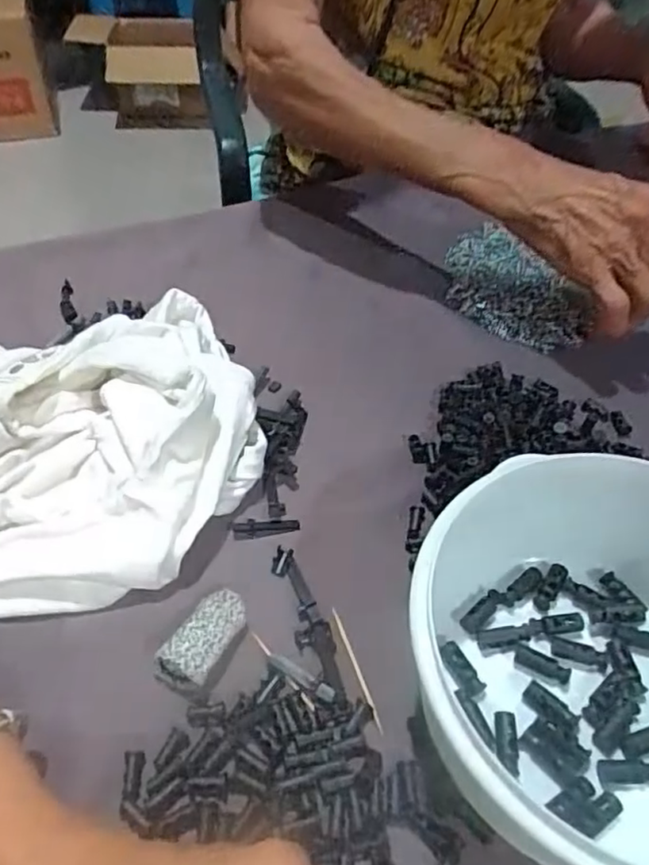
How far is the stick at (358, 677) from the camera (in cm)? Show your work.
Opposite edges: (332, 612), (381, 735)
True span ≈ 6.1 cm
Span in the image = √((381 - 332)² + (735 - 612)²) = 132 px
Focal length ≈ 630 px
Distance from the camera = focal length · true span / span in the image = 630 · 6.1 / 132 = 29.1 cm
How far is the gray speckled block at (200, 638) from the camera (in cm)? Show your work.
Opposite edges: (234, 591), (168, 684)
True span ≈ 5.3 cm
Span in the image = √((234 - 168)² + (684 - 591)²) = 114 px
Distance from the camera = focal length · true span / span in the image = 630 · 5.3 / 114 = 29.3 cm
